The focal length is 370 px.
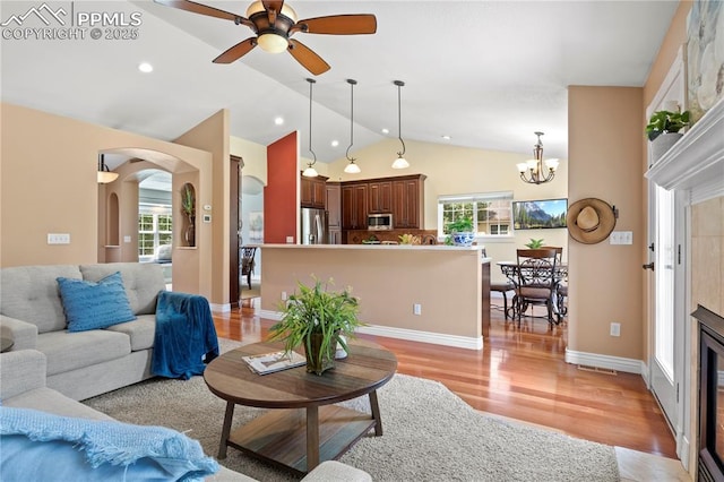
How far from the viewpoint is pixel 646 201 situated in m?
2.95

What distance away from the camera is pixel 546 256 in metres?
4.78

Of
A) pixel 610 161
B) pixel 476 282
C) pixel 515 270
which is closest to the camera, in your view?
pixel 610 161

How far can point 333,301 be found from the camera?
6.31 ft

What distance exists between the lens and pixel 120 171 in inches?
295

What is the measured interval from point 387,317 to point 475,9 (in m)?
3.19

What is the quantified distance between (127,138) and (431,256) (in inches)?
161

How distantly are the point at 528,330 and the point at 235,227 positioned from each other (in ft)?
15.2

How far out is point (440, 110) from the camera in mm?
4859

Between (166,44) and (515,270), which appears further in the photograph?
(515,270)

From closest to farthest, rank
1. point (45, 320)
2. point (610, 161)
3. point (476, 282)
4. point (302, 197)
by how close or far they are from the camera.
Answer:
point (45, 320)
point (610, 161)
point (476, 282)
point (302, 197)

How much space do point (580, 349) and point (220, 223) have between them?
5.04m

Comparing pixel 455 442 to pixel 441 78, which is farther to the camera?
pixel 441 78

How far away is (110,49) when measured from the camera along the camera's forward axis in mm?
3842

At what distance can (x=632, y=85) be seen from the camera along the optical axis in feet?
10.1

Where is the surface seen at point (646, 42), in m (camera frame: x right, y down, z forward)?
(1.86, -1.30, 2.42)

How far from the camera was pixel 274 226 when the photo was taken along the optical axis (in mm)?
7090

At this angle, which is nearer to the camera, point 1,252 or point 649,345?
point 649,345

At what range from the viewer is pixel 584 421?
232cm

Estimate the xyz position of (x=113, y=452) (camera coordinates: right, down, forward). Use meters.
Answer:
(-0.36, 0.31, 0.54)

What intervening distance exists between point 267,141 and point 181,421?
19.0 feet

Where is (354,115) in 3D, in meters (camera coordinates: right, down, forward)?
(-0.13, -2.15, 6.34)

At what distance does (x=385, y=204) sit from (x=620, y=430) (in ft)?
20.4
